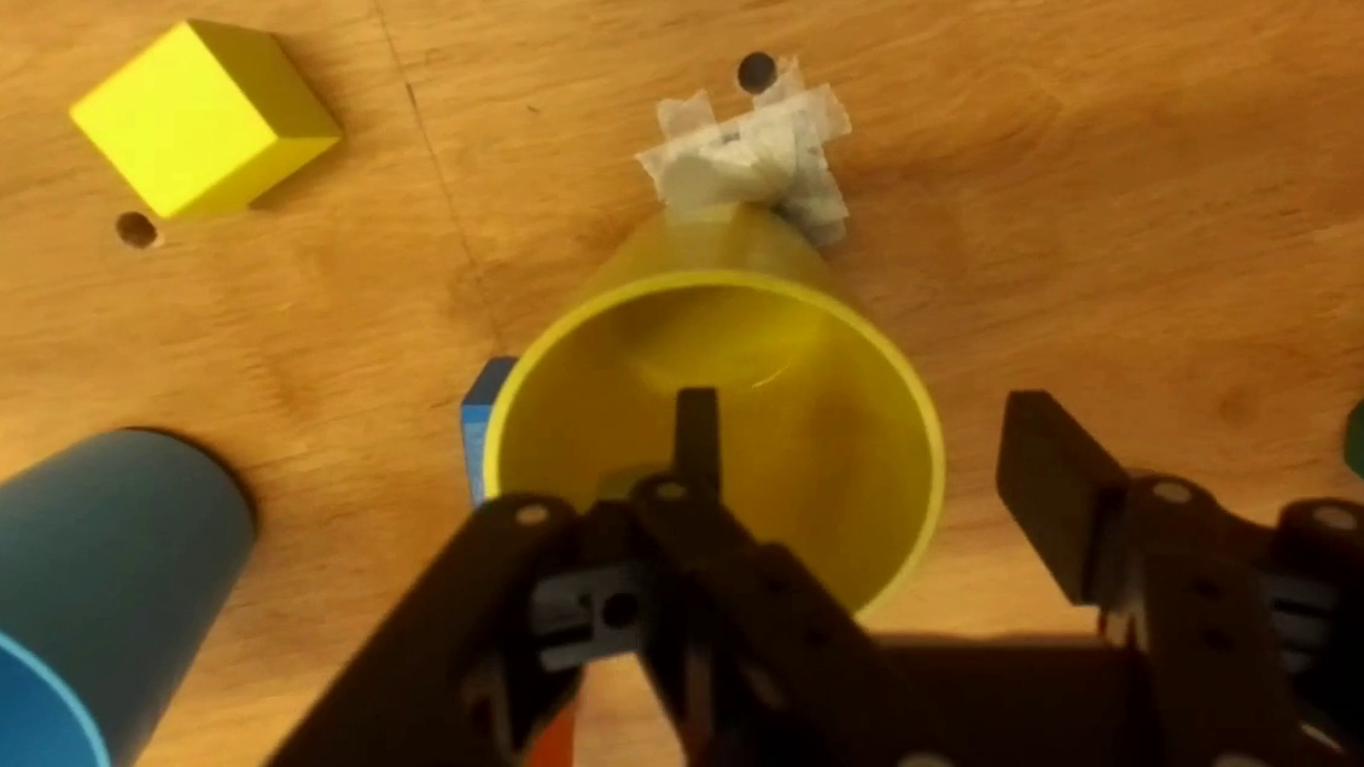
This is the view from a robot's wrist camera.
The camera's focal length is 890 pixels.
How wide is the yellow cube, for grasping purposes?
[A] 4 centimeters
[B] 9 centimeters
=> [A]
